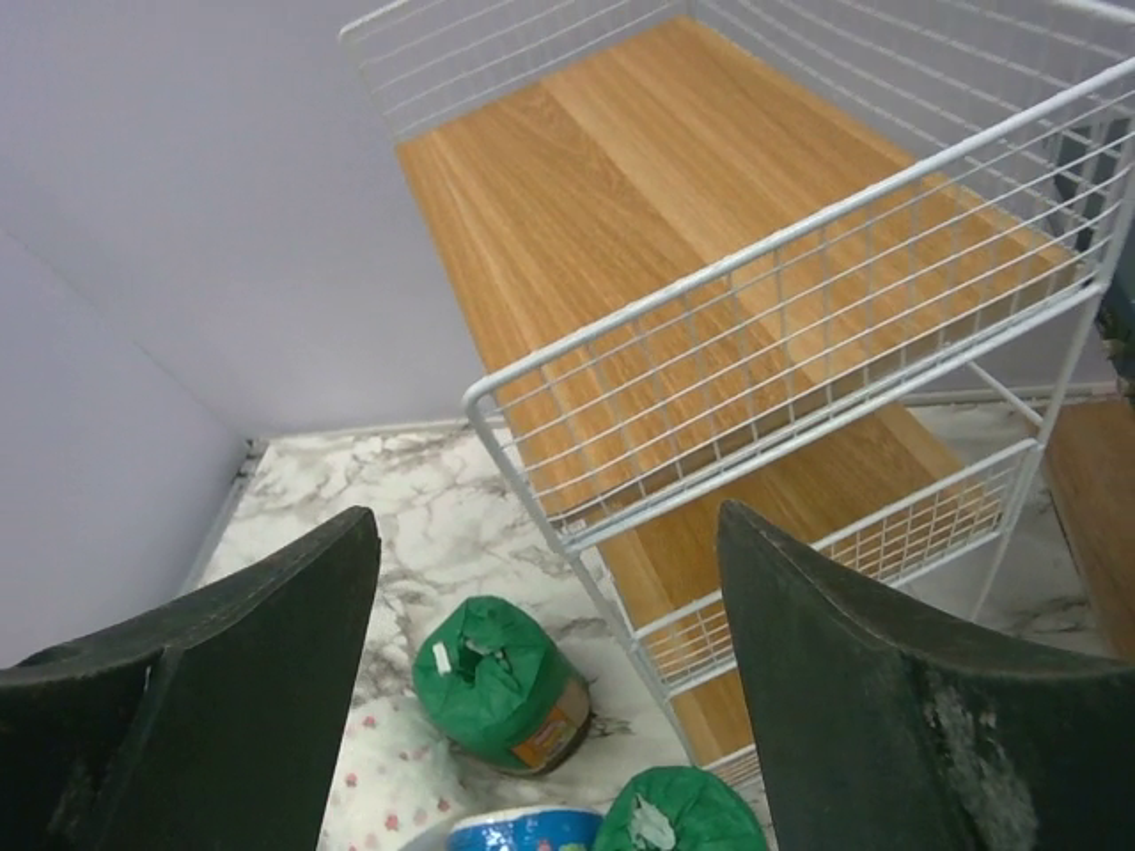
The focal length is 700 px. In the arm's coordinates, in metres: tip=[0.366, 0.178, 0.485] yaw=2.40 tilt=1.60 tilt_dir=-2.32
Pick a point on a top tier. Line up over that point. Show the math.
Top tier: at (708, 211)
Where the gripper would land: (609, 629)
Offset right in the picture ≈ 0.052 m
Offset up in the picture ≈ 0.177 m
Picture right, in the arm's axes = (cos(yaw), sin(yaw)) = (cos(2.40), sin(2.40)) = (-0.737, 0.675)
Picture up, in the arm's axes = (-sin(yaw), cos(yaw)) = (-0.675, -0.737)
Move = offset right × picture right + offset up × picture up = 0.052 × (-0.737, 0.675) + 0.177 × (-0.675, -0.737) = (-0.158, -0.095) m
Target = tip + move = (0.366, 0.178) + (-0.158, -0.095) = (0.208, 0.083) m
Length of the move = √((-0.158)² + (-0.095)²) = 0.184 m
Already lined up (within 0.02 m)? 0.184 ≥ 0.02, so no
